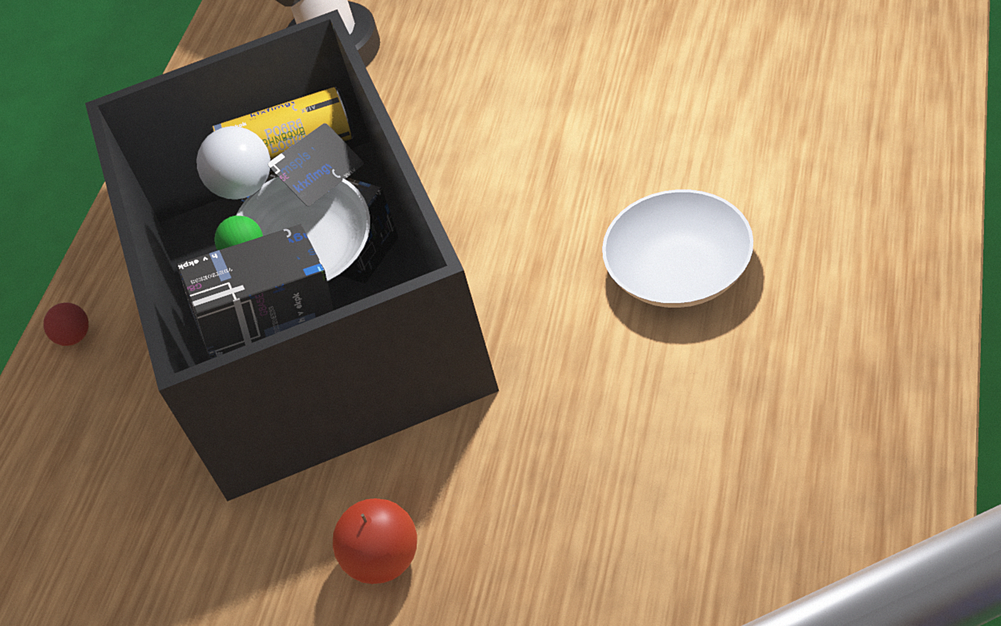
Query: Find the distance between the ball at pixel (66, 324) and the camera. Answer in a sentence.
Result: Seen from the camera, the ball at pixel (66, 324) lies at a depth of 1.33 meters.
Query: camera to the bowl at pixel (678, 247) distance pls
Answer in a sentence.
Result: The bowl at pixel (678, 247) sits 1.30 meters from the camera.
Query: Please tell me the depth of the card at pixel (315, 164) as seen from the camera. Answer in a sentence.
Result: The depth of the card at pixel (315, 164) is 1.27 meters.
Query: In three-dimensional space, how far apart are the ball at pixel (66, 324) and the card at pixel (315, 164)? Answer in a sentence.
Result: The real-world distance between the ball at pixel (66, 324) and the card at pixel (315, 164) is approximately 0.30 meters.
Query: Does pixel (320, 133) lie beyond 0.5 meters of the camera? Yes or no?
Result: Yes.
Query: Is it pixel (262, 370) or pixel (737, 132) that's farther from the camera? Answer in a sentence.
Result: Between pixel (262, 370) and pixel (737, 132), the one lying at greater depth is pixel (737, 132).
